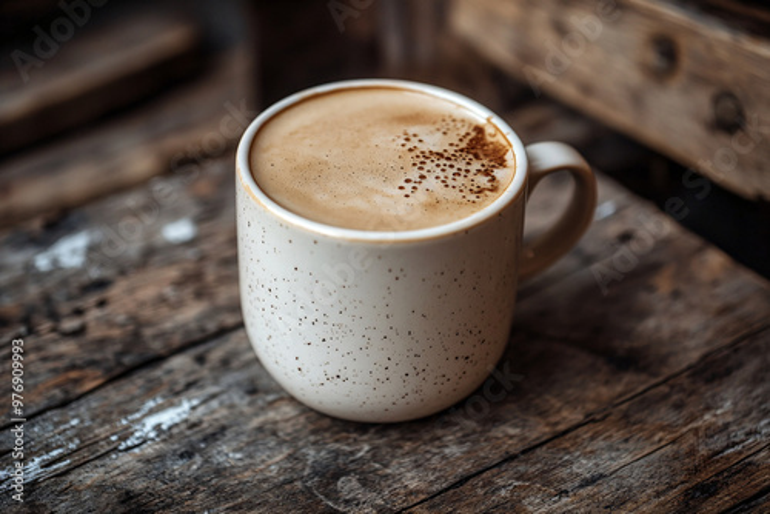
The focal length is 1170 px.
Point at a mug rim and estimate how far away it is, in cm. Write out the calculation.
Location: (365, 233)
Endpoints: (236, 162), (525, 171)
Apparent size = √((525 - 236)² + (171 - 162)²) = 289 px
True size ≈ 8.2 cm
Distance from the camera = focal length × true size / apparent size = 1170 × 8.2 / 289 = 33.2 cm
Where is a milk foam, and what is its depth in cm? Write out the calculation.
Location: (382, 159)
Endpoints: (250, 156), (515, 165)
Apparent size = √((515 - 250)² + (165 - 156)²) = 265 px
True size ≈ 7.9 cm
Distance from the camera = focal length × true size / apparent size = 1170 × 7.9 / 265 = 34.9 cm
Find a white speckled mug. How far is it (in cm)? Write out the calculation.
Location: (393, 287)
Endpoints: (248, 336), (593, 206)
Apparent size = √((593 - 248)² + (336 - 206)²) = 369 px
True size ≈ 10.5 cm
Distance from the camera = focal length × true size / apparent size = 1170 × 10.5 / 369 = 33.3 cm
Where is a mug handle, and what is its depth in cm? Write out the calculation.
Location: (573, 211)
Endpoints: (547, 267), (567, 145)
Apparent size = √((567 - 547)² + (267 - 145)²) = 124 px
True size ≈ 4.0 cm
Distance from the camera = focal length × true size / apparent size = 1170 × 4.0 / 124 = 37.7 cm
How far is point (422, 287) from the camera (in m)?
0.322
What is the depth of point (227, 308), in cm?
40.6
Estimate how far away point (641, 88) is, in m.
0.472
